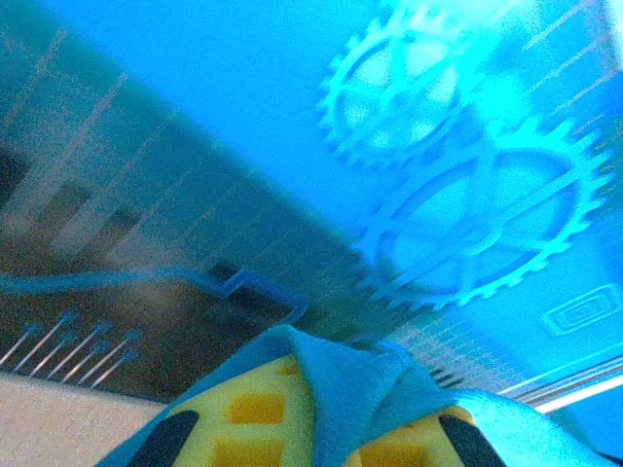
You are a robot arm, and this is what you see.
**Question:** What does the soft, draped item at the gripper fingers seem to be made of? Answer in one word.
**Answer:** fabric

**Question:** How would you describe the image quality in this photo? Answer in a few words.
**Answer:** grainy, with a strong blue cast

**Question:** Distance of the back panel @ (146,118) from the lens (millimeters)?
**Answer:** About 265 millimeters from the camera.

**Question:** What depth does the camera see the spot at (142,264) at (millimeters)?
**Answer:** 366 millimeters from the camera.

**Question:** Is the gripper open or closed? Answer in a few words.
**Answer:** mostly closed, with something between the fingers

